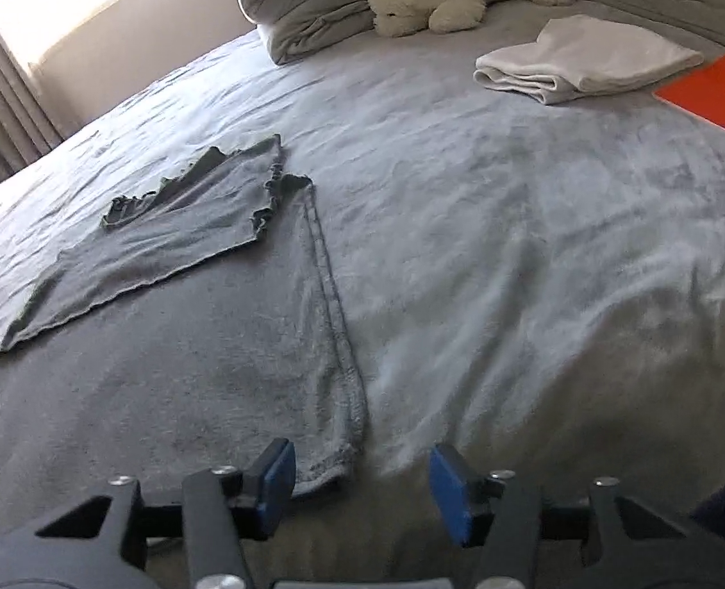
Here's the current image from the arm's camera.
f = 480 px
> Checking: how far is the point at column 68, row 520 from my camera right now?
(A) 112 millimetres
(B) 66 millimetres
(B)
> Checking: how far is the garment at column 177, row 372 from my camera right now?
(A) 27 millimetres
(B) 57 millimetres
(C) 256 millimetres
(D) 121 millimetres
(C)
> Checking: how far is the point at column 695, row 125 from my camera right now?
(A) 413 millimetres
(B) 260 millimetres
(B)
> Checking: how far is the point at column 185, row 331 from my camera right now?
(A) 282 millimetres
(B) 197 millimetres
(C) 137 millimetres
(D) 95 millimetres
(A)
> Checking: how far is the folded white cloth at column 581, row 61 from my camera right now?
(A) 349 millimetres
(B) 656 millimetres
(A)
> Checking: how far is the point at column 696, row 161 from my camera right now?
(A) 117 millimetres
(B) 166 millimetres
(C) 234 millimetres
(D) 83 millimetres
(C)
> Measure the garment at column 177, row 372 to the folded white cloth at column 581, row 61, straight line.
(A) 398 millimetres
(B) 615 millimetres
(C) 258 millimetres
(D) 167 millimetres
(A)
